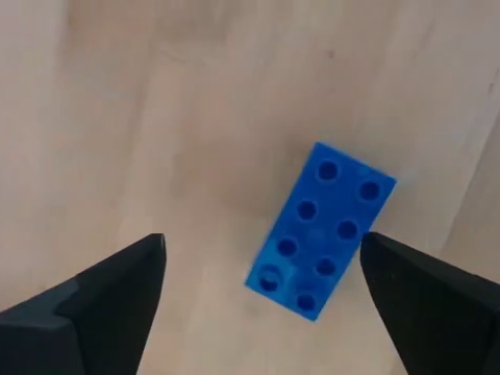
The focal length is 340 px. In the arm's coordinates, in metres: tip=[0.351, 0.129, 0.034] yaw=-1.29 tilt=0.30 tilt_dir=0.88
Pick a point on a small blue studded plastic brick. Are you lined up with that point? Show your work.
Small blue studded plastic brick: pixel (341, 193)
Where the gripper would land: (273, 238)
Gap right in the image ≈ 0.024 m
Gap up in the image ≈ 0.017 m
Image right, in the arm's axes = (cos(yaw), sin(yaw)) = (cos(-1.29), sin(-1.29)) = (0.277, -0.961)
Image up, in the arm's axes = (-sin(yaw), cos(yaw)) = (0.961, 0.277)
Move = gap right * image right + gap up * image up = 0.024 * (0.277, -0.961) + 0.017 * (0.961, 0.277) = (0.023, -0.018) m
Target = tip + move = (0.351, 0.129) + (0.023, -0.018) = (0.374, 0.111) m
Length of the move = sqrt(0.023^2 + (-0.018)^2) = 0.029 m
Lined up (within 0.02 m)? 0.029 >= 0.02, so no
